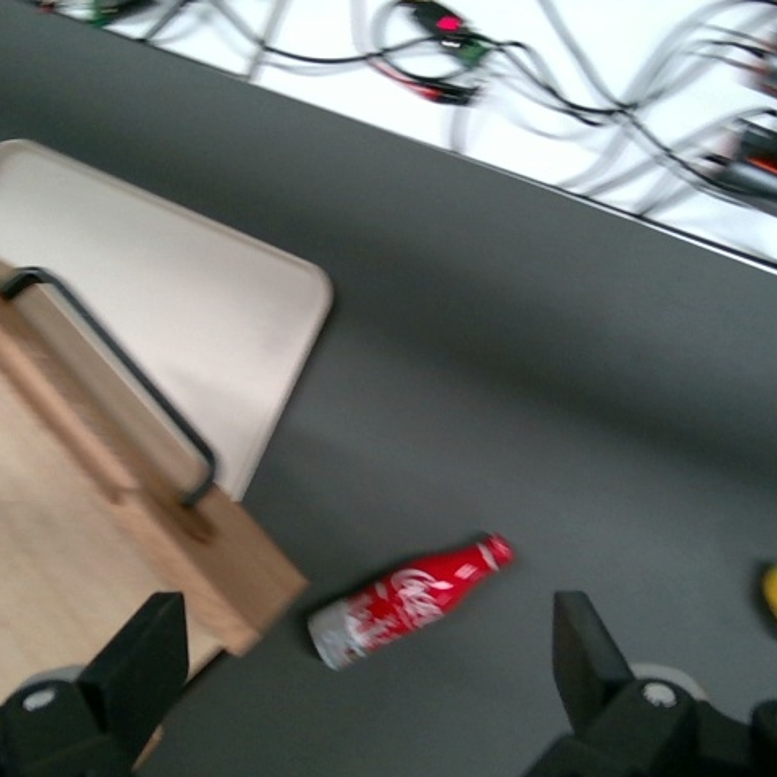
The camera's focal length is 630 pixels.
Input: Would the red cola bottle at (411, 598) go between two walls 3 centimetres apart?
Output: no
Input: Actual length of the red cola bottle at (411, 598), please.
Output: 18.9 centimetres
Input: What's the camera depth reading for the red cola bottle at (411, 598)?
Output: 54.6 centimetres
